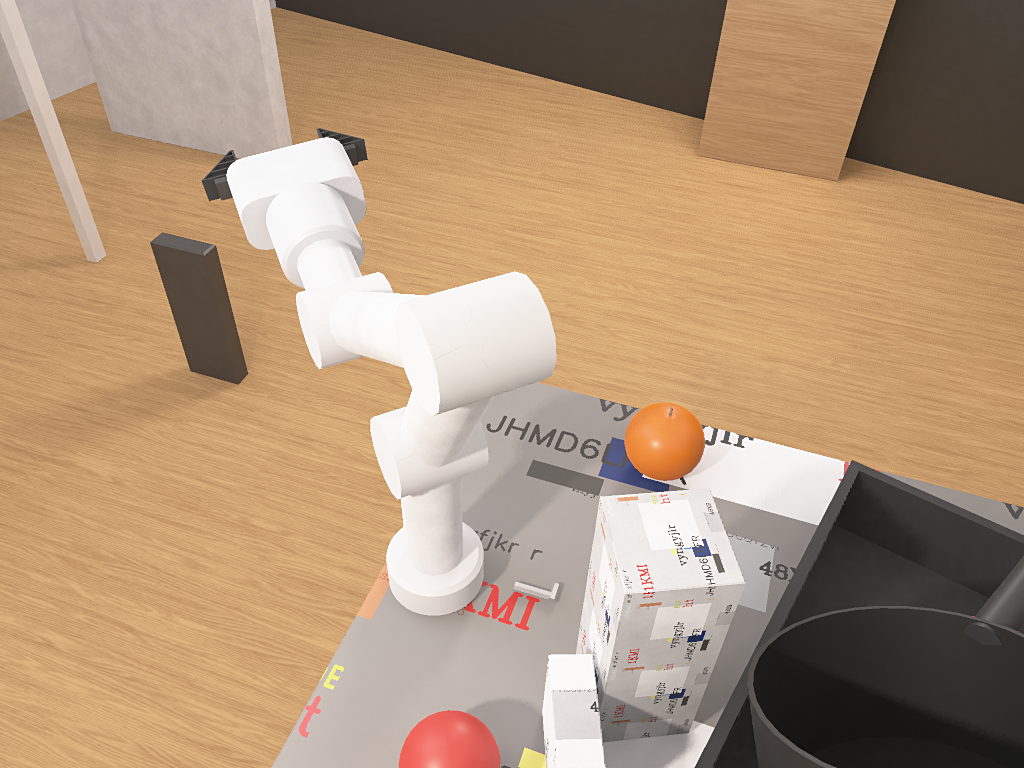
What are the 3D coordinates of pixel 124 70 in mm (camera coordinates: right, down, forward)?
(-1219, -986, 2624)

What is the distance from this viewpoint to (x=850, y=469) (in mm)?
693

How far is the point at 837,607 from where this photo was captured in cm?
67.9

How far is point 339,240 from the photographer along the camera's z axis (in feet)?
2.194

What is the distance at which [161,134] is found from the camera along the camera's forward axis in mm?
2742

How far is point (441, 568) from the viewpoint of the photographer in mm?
648

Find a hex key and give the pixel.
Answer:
(539, 592)

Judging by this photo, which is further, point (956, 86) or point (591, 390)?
point (956, 86)

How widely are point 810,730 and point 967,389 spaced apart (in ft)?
5.604

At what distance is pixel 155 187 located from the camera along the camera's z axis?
2.555m

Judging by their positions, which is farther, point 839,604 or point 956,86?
point 956,86

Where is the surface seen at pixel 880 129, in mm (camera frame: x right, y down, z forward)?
(1200, -829, 2716)

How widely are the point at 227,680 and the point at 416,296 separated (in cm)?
113.4

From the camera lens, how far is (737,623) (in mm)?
669

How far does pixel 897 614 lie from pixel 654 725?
0.182m

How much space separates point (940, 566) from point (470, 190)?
6.880 feet

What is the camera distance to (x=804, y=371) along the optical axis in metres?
2.010

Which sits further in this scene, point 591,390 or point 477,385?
point 591,390
